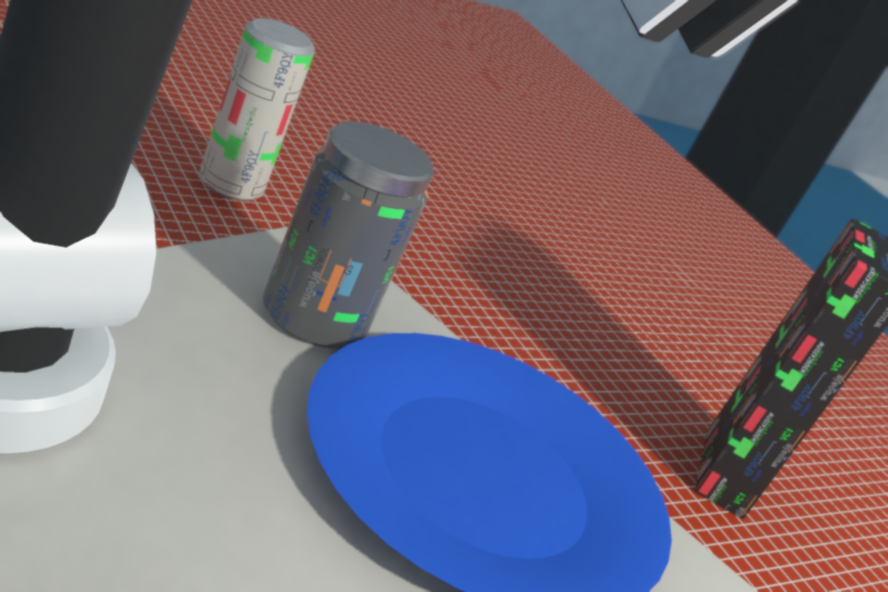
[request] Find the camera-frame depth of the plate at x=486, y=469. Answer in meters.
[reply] About 0.654 meters from the camera.
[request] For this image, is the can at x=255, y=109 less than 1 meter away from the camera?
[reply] yes
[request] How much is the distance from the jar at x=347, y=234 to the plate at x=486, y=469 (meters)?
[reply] Just about 0.170 meters.
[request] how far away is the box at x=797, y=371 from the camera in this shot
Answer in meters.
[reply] Estimated at 0.681 meters.
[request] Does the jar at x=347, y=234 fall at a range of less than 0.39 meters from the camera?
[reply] no
